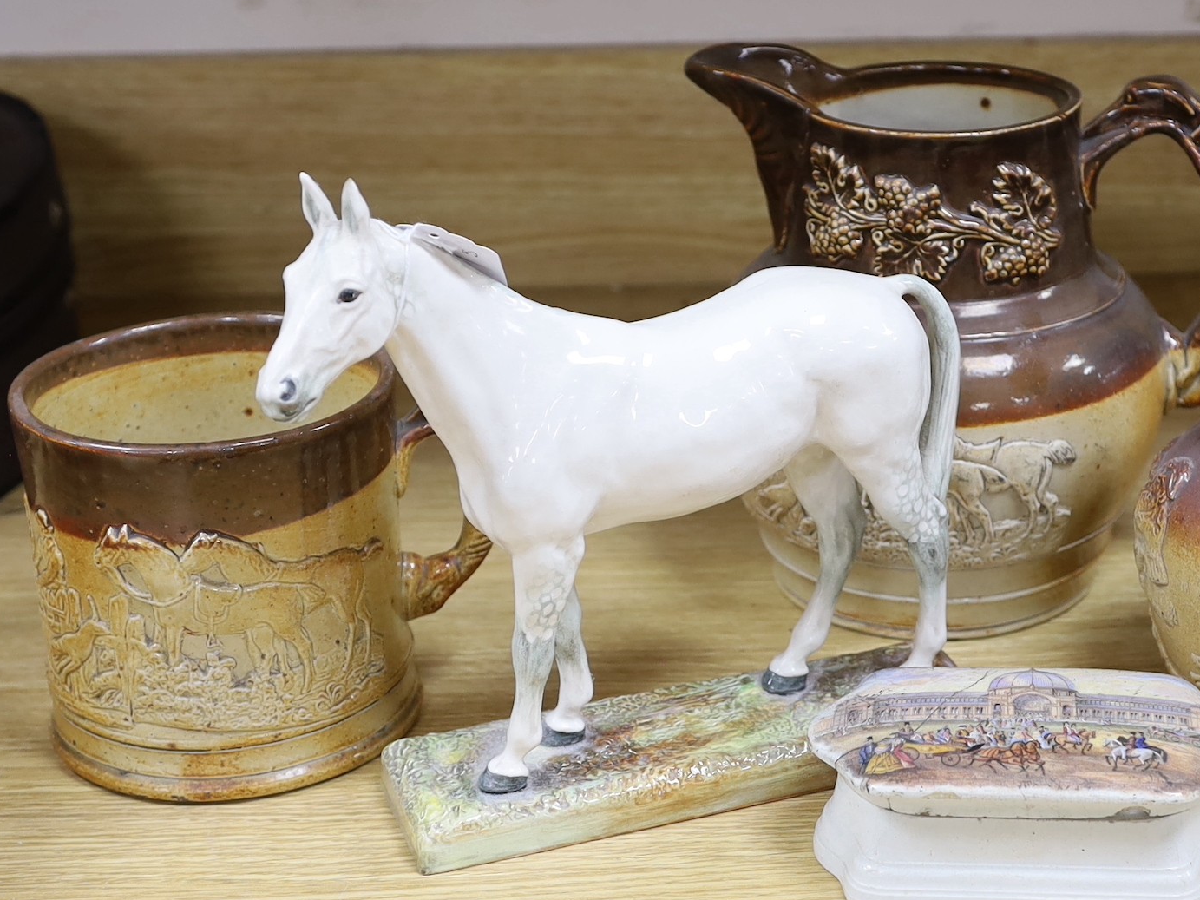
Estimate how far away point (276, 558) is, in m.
0.658
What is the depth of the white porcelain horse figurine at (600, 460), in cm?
61.7
